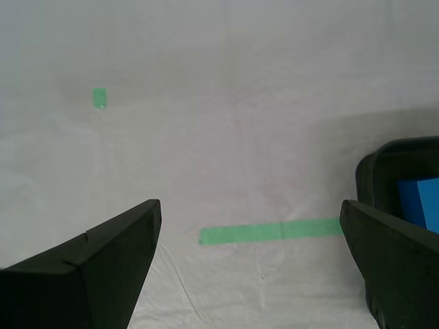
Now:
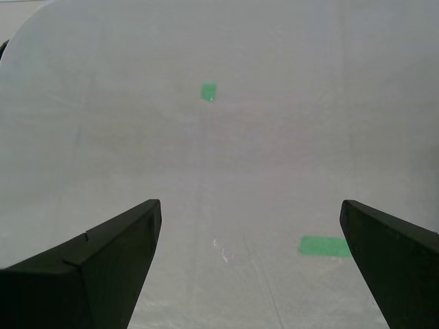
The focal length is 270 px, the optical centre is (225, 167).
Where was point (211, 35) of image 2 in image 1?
[90, 27]
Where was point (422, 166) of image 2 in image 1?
[308, 144]
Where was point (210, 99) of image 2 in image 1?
[101, 105]
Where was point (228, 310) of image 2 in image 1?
[148, 297]
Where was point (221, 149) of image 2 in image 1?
[120, 157]
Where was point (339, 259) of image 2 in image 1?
[234, 244]
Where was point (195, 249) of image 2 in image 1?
hidden
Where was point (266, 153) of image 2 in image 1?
[161, 155]
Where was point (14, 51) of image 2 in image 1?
out of view
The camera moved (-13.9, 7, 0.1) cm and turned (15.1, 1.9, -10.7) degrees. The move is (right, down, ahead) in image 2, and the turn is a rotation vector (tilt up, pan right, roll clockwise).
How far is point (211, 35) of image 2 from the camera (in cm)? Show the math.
Same point in image 1: (90, 27)
Lens distortion: small
Without the rotation = (90, 27) rotated by (-15.1, -1.9, 10.7) degrees = (113, 86)
Parallax in x = 113 - 211 = -98 px
Pixels from centre = 113 - 225 = -112 px
Depth = (focal length * move right - pixels from centre * move ahead) / parallax = (270 * (-13.9) - (-112) * 0.1) / (-98) = (-3753 - (-11.2)) / (-98) = -3741.8 / (-98) = 38.2 cm
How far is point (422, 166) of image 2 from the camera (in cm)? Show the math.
Same point in image 1: (308, 144)
Lens distortion: small
Without the rotation = (308, 144) rotated by (-15.1, -1.9, 10.7) degrees = (296, 231)
Parallax in x = 296 - 422 = -126 px
Pixels from centre = 296 - 225 = 71 px
Depth = (focal length * move right - pixels from centre * move ahead) / parallax = (270 * (-13.9) - 71 * 0.1) / (-126) = (-3753 - 7.1) / (-126) = -3760.1 / (-126) = 29.8 cm
